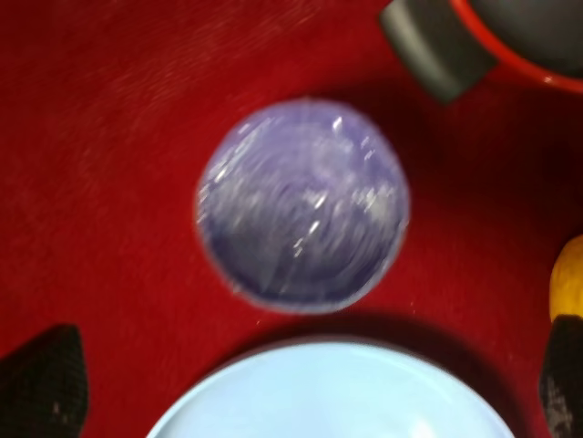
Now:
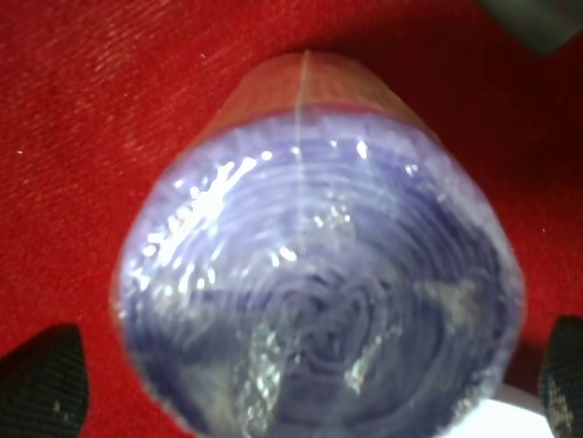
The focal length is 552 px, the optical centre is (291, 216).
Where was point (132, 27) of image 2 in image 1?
[183, 73]
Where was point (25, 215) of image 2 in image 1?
[78, 202]
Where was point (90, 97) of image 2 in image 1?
[144, 118]
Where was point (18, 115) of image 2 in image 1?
[89, 126]
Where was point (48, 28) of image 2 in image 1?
[123, 67]
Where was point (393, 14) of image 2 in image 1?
[362, 82]
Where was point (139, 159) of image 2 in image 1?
[173, 166]
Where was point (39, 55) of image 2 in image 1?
[113, 84]
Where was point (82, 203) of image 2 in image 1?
[124, 195]
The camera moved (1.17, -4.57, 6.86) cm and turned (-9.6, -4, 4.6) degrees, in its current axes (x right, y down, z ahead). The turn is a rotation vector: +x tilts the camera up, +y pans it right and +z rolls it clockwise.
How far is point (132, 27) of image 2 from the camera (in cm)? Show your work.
Same point in image 1: (183, 73)
Lens distortion: small
Corrected for the turn = (183, 73) rotated by (9.6, 4, -4.6) degrees = (202, -20)
Parallax in x = 202 - 132 = 70 px
Pixels from centre = 202 - 291 = -89 px
Depth = (focal length * move right - pixels from centre * move ahead) / parallax = (552 * 1.17 - (-89) * 6.86) / 70 = (645.84 - (-610.54)) / 70 = 1256.38 / 70 = 17.9 cm
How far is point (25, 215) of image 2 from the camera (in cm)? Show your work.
Same point in image 1: (78, 202)
Lens distortion: small
Corrected for the turn = (78, 202) rotated by (9.6, 4, -4.6) degrees = (114, 125)
Parallax in y = 125 - 215 = -90 px
Pixels from centre = 125 - 216 = -91 px
Depth = (focal length * move down - pixels from centre * move ahead) / parallax = (552 * (-4.57) - (-91) * 6.86) / (-90) = (-2522.64 - (-624.26)) / (-90) = -1898.38 / (-90) = 21.1 cm
